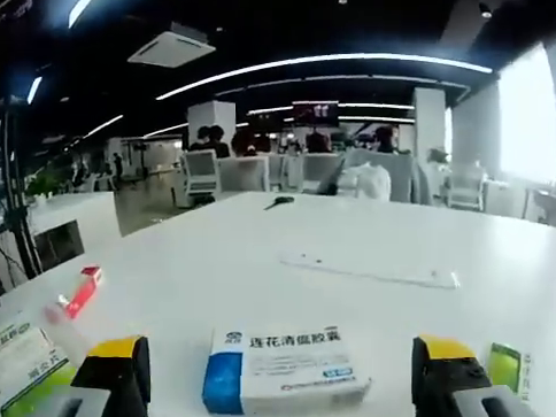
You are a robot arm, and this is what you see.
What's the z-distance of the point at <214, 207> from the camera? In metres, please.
About 0.851m.
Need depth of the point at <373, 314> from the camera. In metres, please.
About 0.260m.
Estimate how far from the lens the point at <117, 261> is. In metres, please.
About 0.420m.
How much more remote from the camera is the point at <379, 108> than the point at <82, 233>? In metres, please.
About 3.592m.
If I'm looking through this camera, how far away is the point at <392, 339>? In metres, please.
About 0.212m.
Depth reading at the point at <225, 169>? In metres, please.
About 2.025m.
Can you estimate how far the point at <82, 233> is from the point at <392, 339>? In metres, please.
About 2.018m.
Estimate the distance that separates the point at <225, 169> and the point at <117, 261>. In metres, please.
About 1.667m.
